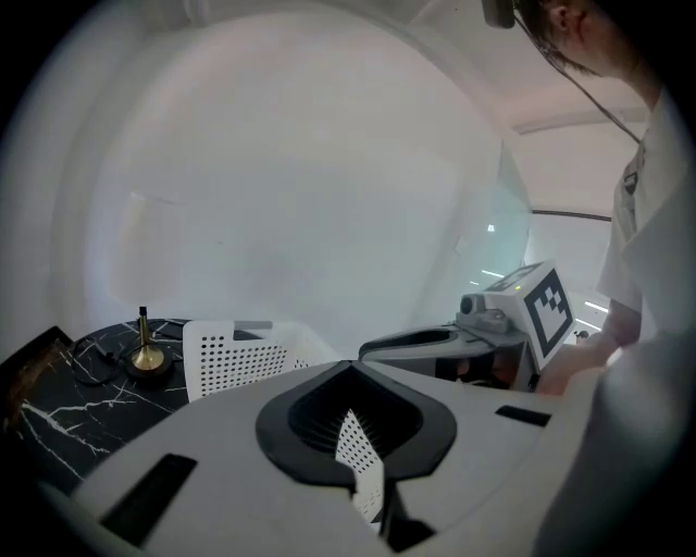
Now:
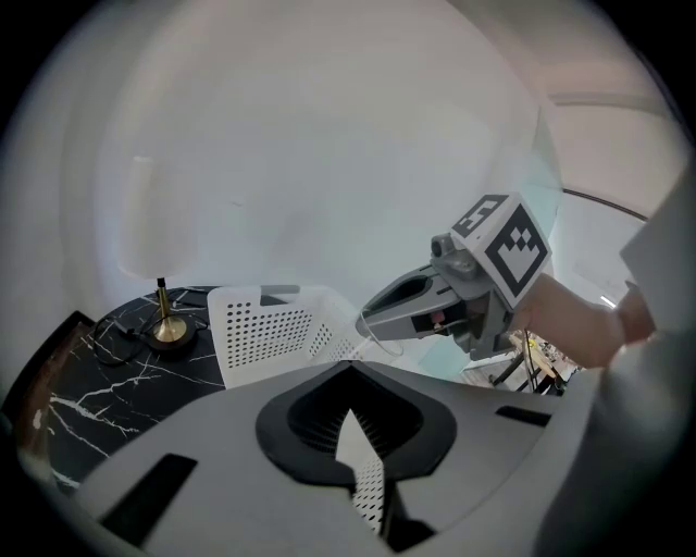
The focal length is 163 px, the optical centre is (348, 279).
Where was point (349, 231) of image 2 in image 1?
[326, 269]
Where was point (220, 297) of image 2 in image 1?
[195, 329]
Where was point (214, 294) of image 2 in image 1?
[190, 326]
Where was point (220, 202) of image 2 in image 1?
[204, 239]
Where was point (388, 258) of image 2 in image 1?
[365, 294]
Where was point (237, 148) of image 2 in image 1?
[223, 189]
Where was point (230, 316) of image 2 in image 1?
[203, 348]
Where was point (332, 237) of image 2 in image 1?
[309, 275]
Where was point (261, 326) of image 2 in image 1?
[234, 361]
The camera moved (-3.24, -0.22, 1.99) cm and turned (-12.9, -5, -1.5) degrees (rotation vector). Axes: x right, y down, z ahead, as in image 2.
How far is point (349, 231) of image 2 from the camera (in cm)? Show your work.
Match in image 1: (326, 269)
Lens distortion: small
With the camera's turn undone = (326, 269) rotated by (12.9, 5, 1.5) degrees = (341, 231)
Parallax in x = 341 - 349 = -8 px, too small to triangulate
Depth by eye ≈ 57.7 cm
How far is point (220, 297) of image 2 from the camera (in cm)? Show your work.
Match in image 1: (195, 329)
Lens distortion: too large to triangulate
Depth by eye ≈ 21.1 cm
